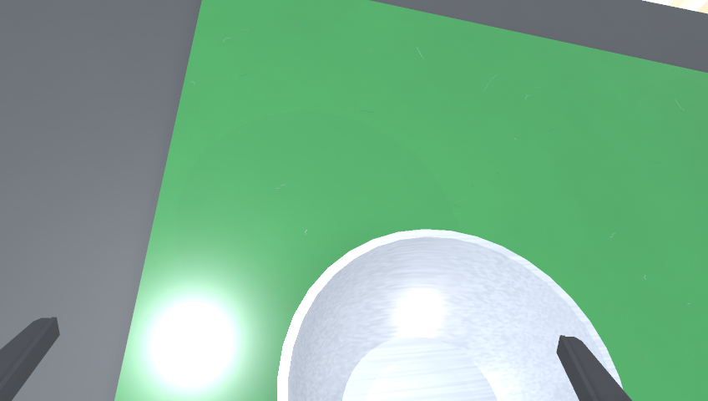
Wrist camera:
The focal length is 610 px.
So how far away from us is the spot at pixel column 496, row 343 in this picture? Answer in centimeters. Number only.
22.9
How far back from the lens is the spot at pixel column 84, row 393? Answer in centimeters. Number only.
19.9
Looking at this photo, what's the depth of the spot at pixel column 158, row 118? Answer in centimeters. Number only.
26.1
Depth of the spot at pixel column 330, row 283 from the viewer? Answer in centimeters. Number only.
19.7
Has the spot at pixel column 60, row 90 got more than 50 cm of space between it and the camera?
no
